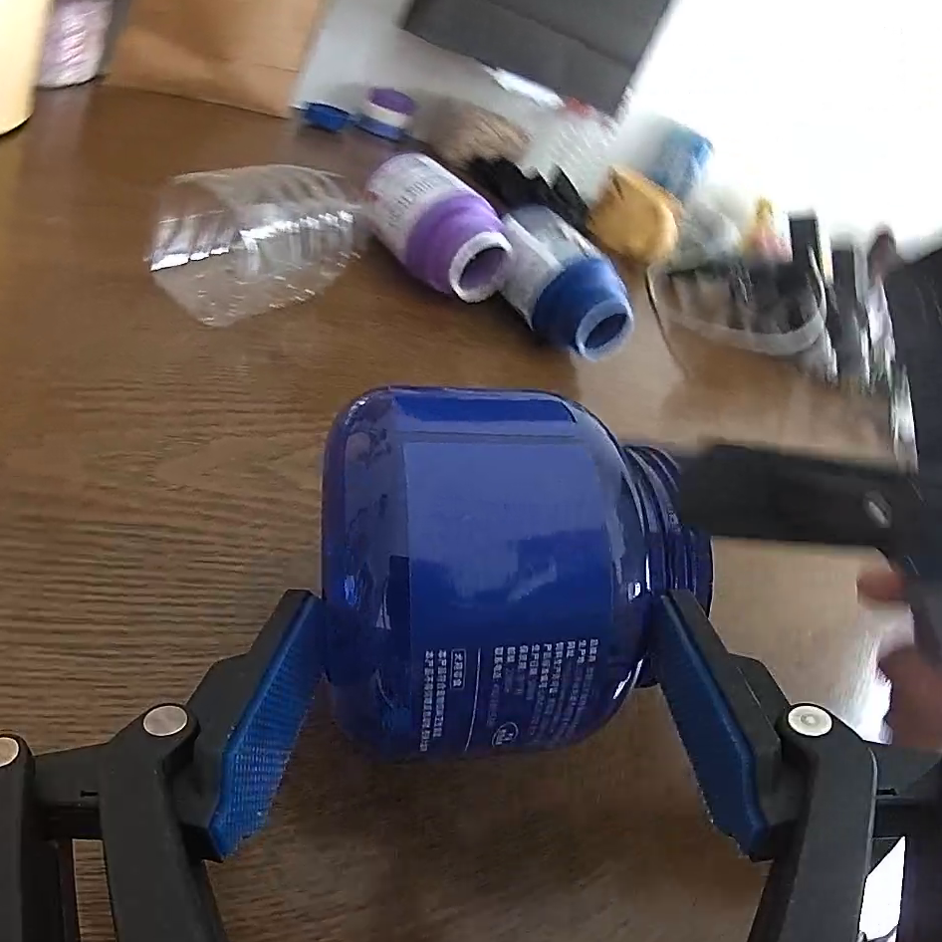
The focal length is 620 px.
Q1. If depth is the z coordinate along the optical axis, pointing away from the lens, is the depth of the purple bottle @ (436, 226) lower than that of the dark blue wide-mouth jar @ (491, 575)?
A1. no

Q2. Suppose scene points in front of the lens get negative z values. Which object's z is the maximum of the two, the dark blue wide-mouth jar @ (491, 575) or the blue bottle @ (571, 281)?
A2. the dark blue wide-mouth jar

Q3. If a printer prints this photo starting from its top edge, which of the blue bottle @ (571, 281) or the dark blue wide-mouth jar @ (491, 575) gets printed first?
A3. the blue bottle

